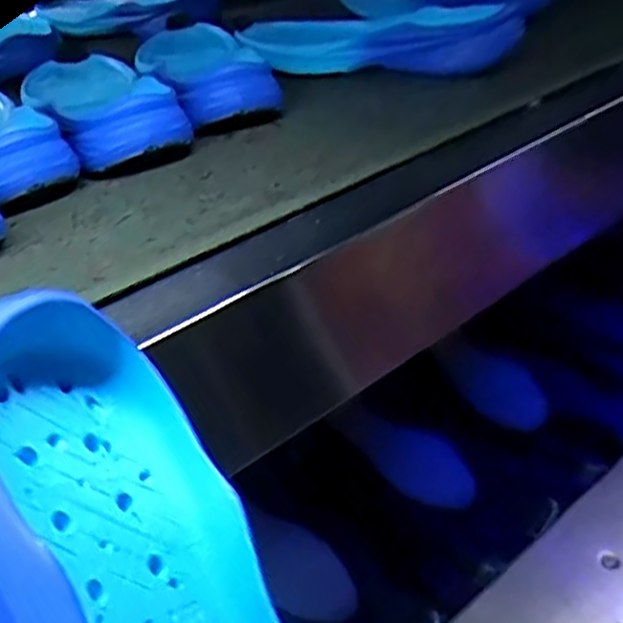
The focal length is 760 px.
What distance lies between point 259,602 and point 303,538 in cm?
54.3

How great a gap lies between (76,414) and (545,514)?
0.718 meters

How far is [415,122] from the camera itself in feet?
1.779

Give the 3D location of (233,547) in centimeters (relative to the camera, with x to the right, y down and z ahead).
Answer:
(-2.4, 7.2, 23.2)

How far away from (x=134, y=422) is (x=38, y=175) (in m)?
0.246

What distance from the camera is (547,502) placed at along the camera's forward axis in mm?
847

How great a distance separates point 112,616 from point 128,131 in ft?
1.109

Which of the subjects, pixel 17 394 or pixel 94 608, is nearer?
pixel 94 608

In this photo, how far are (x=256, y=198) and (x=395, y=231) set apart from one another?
0.846 meters

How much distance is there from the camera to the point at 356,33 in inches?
24.66

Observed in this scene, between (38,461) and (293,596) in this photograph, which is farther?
(293,596)

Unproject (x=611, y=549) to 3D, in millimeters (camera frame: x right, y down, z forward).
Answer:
(292, 232, 748)

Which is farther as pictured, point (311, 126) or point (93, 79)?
point (93, 79)

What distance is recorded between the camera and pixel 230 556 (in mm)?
232

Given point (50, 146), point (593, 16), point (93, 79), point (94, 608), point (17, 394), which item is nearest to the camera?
point (94, 608)

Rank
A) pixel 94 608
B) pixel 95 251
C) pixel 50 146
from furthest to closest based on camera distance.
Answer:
pixel 50 146 → pixel 95 251 → pixel 94 608

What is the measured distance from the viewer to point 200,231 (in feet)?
1.342

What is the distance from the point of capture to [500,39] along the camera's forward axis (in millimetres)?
593

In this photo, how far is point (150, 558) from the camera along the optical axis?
223mm

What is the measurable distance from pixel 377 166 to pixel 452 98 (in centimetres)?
14.7

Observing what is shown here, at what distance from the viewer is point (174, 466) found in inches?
9.52

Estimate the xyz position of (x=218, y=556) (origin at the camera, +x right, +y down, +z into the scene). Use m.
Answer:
(-0.028, 0.075, 0.232)

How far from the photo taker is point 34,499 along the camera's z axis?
0.677 ft
